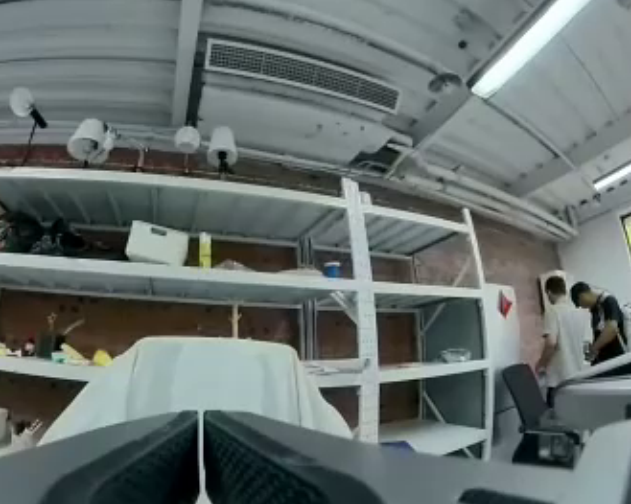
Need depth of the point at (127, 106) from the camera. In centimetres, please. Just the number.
172.8
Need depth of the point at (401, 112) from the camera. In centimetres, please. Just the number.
236.5
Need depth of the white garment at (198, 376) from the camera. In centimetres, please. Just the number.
34.8
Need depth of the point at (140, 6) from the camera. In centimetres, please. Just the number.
113.3
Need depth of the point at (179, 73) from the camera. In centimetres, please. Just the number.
143.8
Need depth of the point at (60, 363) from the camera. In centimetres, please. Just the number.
71.4
